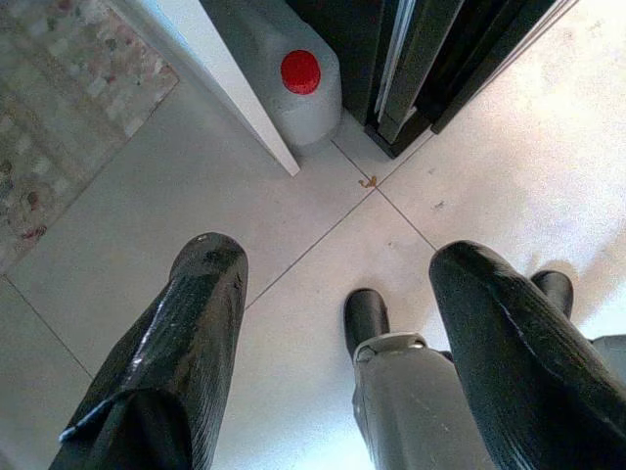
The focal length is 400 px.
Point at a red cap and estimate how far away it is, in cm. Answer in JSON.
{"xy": [300, 72], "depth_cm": 44.3}
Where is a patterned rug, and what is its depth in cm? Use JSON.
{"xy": [83, 82], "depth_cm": 71.1}
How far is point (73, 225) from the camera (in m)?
0.712
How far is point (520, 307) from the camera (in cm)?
6.9
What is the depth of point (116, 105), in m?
0.703
